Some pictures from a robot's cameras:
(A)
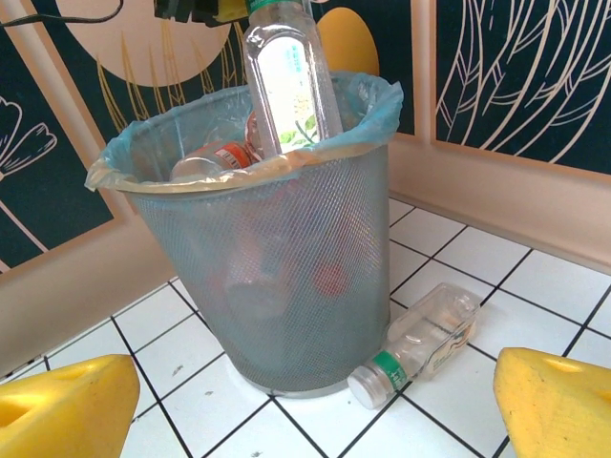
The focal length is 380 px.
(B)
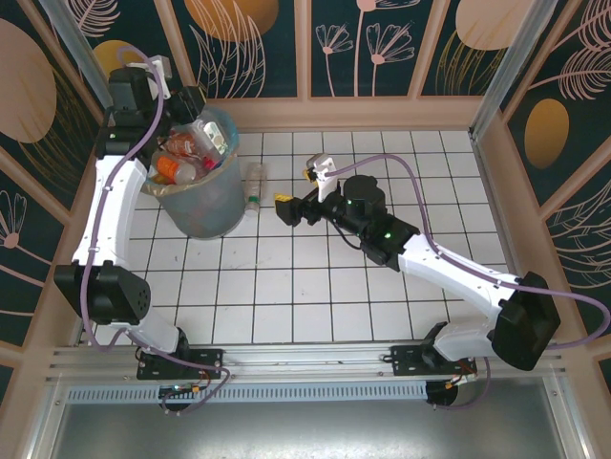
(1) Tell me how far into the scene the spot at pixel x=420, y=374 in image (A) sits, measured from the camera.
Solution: 15.5 in.
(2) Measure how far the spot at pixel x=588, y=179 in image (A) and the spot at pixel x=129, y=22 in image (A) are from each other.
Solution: 26.1 in.
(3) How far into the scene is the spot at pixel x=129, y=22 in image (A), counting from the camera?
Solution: 21.4 in.
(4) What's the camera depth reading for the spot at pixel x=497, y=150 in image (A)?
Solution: 21.5 in.
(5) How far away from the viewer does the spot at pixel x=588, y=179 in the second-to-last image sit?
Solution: 18.6 in.
